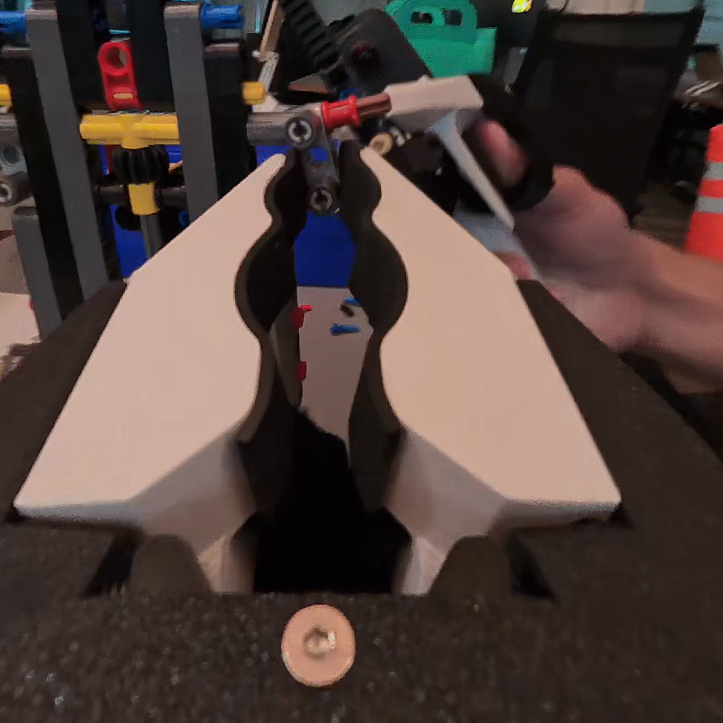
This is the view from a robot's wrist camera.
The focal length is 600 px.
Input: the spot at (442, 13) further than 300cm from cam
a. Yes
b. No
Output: b
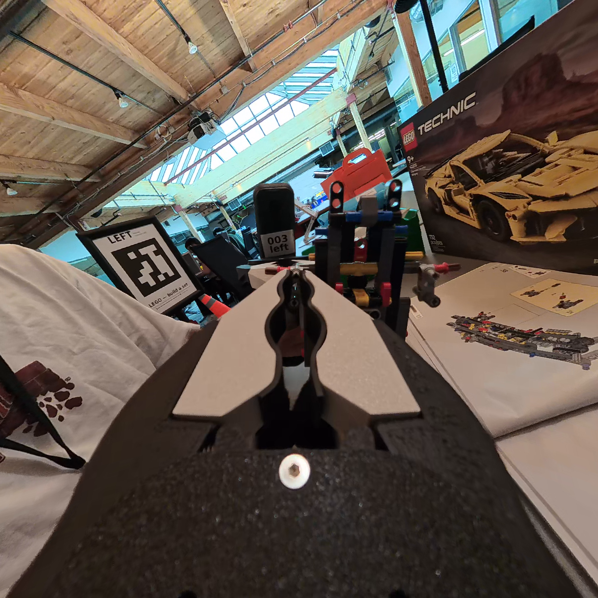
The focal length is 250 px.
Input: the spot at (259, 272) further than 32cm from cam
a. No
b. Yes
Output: a
